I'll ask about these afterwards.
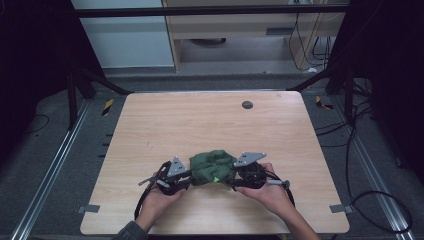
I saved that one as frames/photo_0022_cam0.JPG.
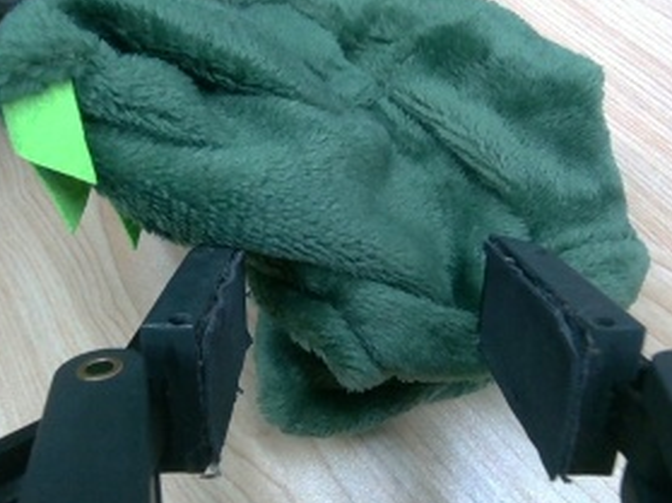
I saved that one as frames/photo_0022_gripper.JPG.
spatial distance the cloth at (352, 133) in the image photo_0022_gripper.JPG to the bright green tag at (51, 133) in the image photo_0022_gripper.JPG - 0.061 meters.
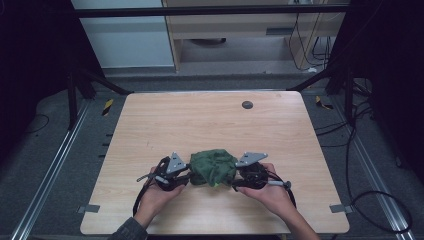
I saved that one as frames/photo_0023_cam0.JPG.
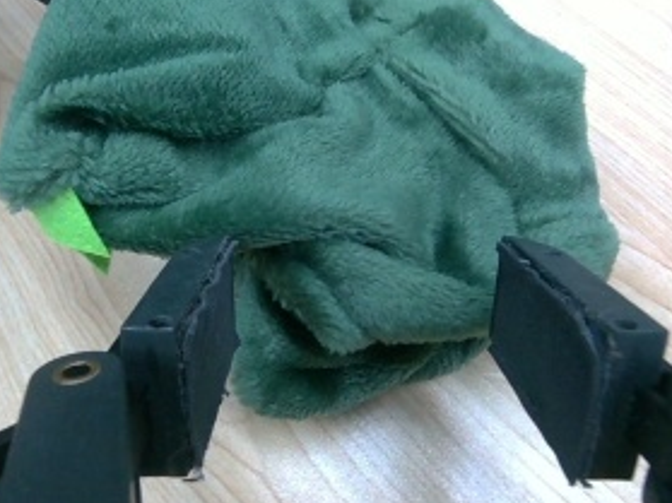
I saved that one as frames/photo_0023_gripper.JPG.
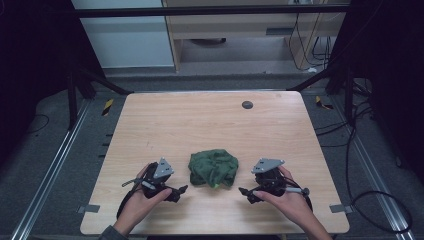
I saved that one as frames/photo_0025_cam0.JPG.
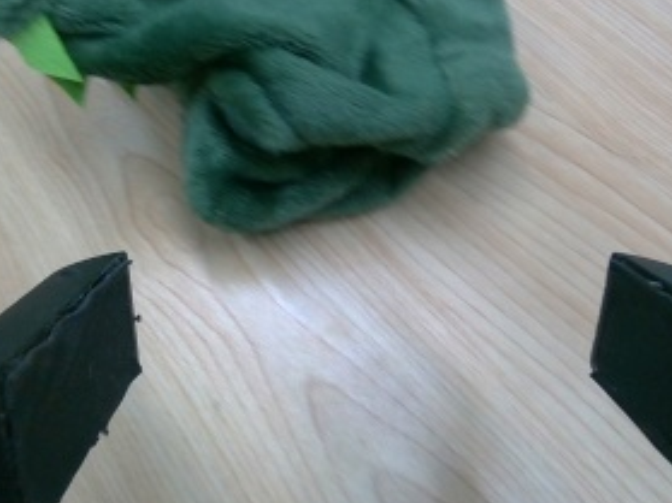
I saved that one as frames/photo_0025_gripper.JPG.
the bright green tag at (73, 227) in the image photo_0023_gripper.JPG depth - 0.111 meters.
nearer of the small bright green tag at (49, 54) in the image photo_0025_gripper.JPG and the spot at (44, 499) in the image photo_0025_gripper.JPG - The spot at (44, 499) in the image photo_0025_gripper.JPG.
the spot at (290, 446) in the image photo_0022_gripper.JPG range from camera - 0.142 meters.
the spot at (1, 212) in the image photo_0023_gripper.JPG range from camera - 0.175 meters.
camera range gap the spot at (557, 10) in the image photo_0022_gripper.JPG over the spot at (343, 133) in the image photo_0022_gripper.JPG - 0.115 meters.
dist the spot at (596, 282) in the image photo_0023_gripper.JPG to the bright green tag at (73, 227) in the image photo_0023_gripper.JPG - 0.101 meters.
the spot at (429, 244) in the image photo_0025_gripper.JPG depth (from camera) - 0.164 meters.
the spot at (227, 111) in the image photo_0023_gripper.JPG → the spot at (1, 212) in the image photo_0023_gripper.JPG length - 0.110 meters.
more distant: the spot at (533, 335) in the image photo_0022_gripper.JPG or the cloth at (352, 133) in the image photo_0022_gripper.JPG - The cloth at (352, 133) in the image photo_0022_gripper.JPG.
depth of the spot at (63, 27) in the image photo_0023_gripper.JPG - 0.117 meters.
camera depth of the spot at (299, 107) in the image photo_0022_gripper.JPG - 0.105 meters.
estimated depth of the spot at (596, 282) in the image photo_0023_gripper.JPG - 0.081 meters.
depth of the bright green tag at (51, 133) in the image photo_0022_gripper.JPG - 0.103 meters.
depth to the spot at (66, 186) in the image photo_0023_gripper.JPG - 0.109 meters.
